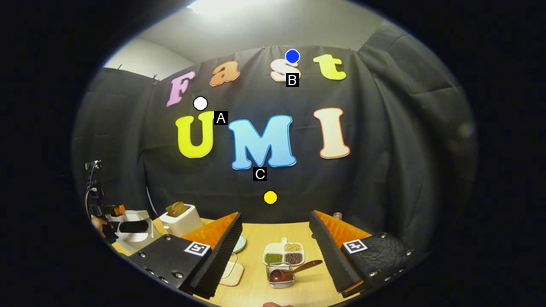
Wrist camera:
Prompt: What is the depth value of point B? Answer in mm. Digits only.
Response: 739

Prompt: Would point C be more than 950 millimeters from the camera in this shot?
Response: No

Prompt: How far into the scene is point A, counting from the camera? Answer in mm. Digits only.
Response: 749

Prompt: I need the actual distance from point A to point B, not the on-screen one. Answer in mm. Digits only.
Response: 748

